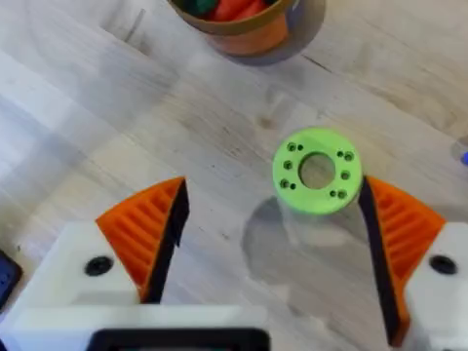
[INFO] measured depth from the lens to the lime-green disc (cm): 36.1
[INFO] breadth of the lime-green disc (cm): 8.8
